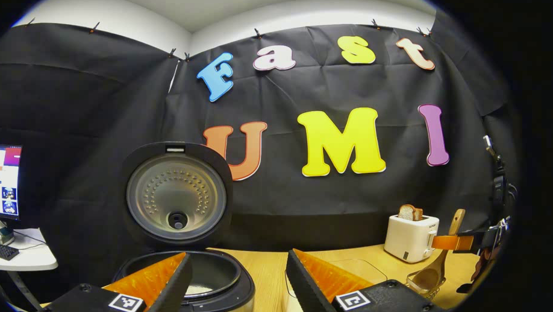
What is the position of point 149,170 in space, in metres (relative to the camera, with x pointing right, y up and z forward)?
(-0.210, -0.024, 0.268)

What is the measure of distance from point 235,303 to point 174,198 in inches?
9.28

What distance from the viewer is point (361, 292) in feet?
0.21

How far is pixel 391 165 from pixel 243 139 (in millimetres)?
618

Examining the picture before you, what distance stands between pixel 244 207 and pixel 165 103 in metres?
0.80

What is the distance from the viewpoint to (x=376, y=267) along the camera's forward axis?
43.1cm

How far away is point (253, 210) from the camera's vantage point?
0.74 meters

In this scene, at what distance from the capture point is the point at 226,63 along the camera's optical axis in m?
0.94

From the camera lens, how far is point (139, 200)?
27.0 cm

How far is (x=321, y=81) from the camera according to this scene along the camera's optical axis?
761 mm

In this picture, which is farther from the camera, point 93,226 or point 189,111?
point 189,111

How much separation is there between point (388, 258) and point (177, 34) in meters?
2.47

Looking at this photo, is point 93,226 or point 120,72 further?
point 120,72

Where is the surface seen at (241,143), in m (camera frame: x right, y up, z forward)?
(-0.149, 0.064, 0.825)

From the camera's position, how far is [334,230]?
0.65 meters

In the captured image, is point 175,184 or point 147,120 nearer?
point 175,184

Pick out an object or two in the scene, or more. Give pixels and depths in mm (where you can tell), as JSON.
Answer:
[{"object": "chopstick holder", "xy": [433, 294]}, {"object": "rice cooker", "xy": [203, 299], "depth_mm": 153}]

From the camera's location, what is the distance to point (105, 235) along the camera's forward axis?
53.1 centimetres
